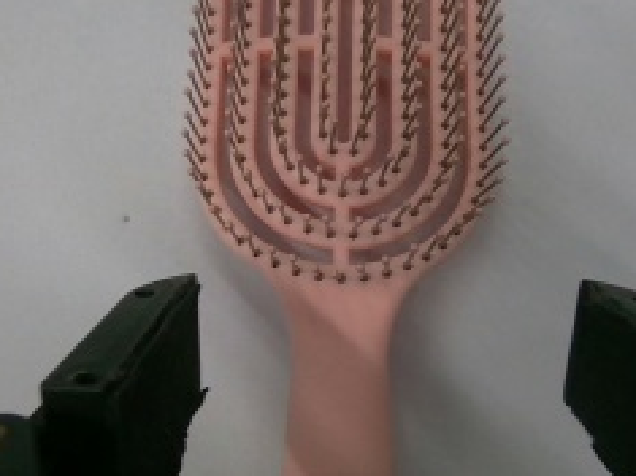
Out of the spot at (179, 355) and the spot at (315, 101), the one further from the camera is the spot at (315, 101).
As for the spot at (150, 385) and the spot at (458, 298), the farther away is the spot at (458, 298).
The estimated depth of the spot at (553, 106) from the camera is 14.9 centimetres.
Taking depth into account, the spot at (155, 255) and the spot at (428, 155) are 7.0 centimetres apart.
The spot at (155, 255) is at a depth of 14.4 centimetres.
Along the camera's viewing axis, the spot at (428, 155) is 13.9 centimetres out.
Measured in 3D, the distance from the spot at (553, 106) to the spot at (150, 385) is 12.2 centimetres.
